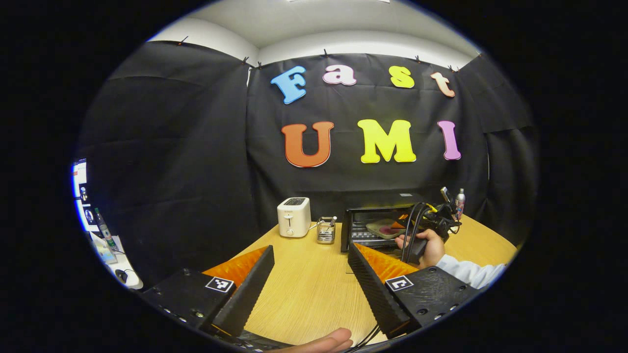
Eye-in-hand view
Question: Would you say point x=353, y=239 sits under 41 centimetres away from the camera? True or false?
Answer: False.

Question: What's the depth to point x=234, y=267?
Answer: The depth of point x=234, y=267 is 9.0 centimetres.

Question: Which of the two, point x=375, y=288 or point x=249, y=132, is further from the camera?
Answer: Between point x=375, y=288 and point x=249, y=132, the greater distance from the camera belongs to point x=249, y=132.

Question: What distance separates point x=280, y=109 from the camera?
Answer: Along the camera's viewing axis, point x=280, y=109 is 91.9 centimetres out.

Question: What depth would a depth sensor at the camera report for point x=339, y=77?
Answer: In camera coordinates, point x=339, y=77 has a depth of 84.3 centimetres.

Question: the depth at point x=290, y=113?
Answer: In camera coordinates, point x=290, y=113 has a depth of 91.2 centimetres.

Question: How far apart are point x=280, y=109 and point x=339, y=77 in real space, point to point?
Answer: Going straight from point x=280, y=109 to point x=339, y=77 covers 48.3 centimetres.

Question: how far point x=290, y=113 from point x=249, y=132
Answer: Point x=290, y=113 and point x=249, y=132 sit about 30.1 centimetres from each other.

